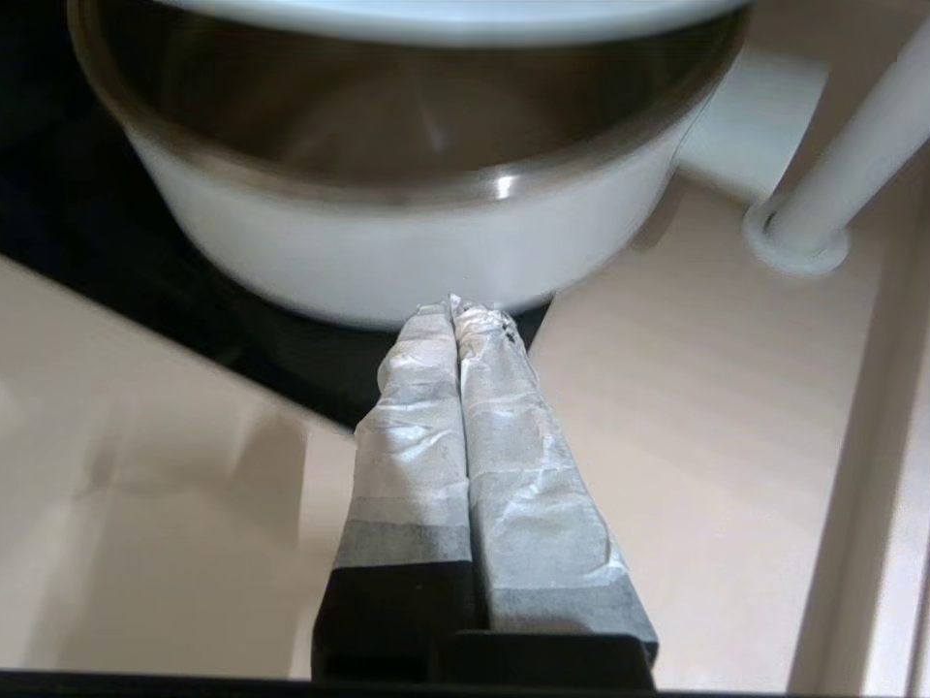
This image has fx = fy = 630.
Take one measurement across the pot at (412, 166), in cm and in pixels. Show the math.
Real size ≈ 27.8 cm
Edge pixels: (144, 162), (783, 172)
Size in pixels = √((783 - 144)² + (172 - 162)²) = 639 px
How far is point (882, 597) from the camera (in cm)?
25.7
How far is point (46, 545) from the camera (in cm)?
29.4
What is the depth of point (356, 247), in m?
0.27
